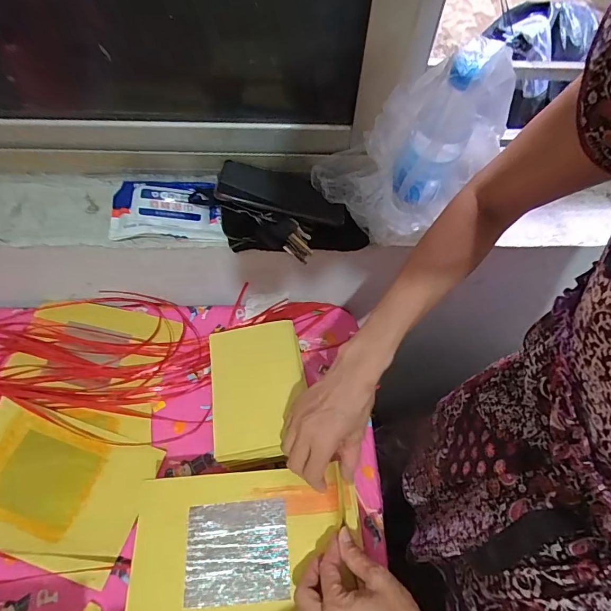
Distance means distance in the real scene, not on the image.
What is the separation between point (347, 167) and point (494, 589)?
0.510 meters

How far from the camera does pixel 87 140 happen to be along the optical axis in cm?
54.3

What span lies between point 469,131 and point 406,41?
12.3cm

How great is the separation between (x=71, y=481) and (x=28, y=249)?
12.20 inches

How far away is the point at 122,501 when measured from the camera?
0.510 metres

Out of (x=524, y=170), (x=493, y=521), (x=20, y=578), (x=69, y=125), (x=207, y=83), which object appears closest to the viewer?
(x=524, y=170)

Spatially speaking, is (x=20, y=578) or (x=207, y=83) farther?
(x=207, y=83)

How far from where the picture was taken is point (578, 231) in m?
0.573

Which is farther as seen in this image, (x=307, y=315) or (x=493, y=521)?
(x=307, y=315)

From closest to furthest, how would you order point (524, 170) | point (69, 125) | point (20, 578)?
1. point (524, 170)
2. point (20, 578)
3. point (69, 125)

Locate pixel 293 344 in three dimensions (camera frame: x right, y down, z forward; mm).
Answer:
(-17, 55, 577)

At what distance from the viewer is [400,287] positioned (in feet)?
1.370

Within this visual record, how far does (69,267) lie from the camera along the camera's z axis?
0.594m

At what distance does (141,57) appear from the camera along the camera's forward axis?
0.955 m

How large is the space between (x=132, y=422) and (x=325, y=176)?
422 mm

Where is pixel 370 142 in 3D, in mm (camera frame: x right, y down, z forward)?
(84, -208, 526)

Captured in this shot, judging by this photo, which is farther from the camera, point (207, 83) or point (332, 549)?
point (207, 83)

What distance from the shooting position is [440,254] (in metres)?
0.403

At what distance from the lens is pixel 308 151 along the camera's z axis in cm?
55.6

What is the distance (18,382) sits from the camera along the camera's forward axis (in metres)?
0.578

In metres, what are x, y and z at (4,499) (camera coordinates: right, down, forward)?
(-0.366, 0.236, 0.501)

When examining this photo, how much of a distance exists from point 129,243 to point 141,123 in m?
0.154

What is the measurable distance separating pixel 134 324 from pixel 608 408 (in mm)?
597
